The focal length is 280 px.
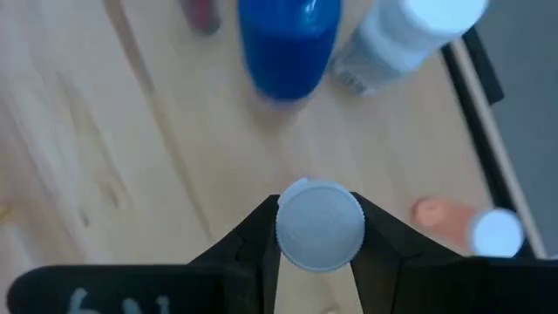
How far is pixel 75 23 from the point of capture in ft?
0.733

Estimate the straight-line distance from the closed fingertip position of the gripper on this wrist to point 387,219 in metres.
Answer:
0.034

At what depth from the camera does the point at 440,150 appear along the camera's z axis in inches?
7.98

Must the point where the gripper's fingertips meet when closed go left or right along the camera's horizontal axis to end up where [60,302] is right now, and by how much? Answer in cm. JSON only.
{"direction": "left", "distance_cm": 3.9}

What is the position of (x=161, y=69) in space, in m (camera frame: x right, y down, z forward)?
(-0.079, -0.058, 0.186)

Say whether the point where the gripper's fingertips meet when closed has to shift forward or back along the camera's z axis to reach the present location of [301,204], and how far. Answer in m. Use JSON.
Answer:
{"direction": "back", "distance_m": 0.024}

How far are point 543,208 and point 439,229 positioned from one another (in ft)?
4.627

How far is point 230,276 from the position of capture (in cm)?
4.7

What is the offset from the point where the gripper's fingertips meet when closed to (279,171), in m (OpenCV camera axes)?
(-0.012, -0.009, 0.084)

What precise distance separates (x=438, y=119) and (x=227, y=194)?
0.159 m

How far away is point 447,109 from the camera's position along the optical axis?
203mm

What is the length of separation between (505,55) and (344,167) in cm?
137.6

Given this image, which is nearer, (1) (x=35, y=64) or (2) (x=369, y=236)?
(2) (x=369, y=236)

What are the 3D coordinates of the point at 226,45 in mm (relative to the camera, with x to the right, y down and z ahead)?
(-37, -75, 189)

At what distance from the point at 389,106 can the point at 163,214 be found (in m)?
0.193

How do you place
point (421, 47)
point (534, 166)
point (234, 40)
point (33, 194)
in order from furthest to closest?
1. point (534, 166)
2. point (33, 194)
3. point (234, 40)
4. point (421, 47)

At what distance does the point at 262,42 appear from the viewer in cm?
10.5

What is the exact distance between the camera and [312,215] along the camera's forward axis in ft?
0.277

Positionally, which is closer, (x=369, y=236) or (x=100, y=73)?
(x=369, y=236)

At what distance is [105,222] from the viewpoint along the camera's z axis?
0.739ft

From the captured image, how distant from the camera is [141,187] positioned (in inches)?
8.97

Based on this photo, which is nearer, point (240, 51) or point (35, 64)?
point (240, 51)

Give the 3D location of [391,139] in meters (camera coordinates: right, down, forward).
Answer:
(0.078, -0.013, 0.200)

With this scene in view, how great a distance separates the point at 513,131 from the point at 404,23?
4.550 feet

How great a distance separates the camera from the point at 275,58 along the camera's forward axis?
107 millimetres

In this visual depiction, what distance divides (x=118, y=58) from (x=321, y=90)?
0.166m

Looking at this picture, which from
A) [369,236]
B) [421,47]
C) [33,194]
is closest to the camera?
[369,236]
